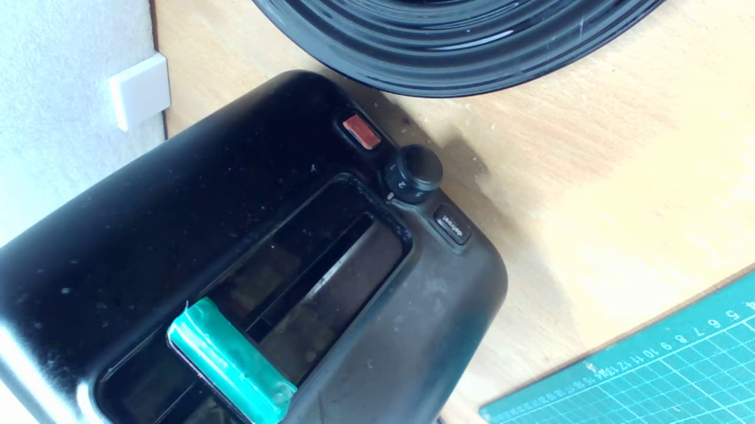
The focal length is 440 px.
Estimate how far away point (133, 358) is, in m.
0.177
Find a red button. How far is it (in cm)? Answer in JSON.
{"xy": [361, 131], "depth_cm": 29.0}
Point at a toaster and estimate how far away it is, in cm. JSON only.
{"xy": [177, 235], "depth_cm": 20.7}
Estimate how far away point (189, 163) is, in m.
0.227
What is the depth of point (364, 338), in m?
0.228
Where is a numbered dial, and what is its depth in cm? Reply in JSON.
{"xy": [413, 172], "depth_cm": 27.2}
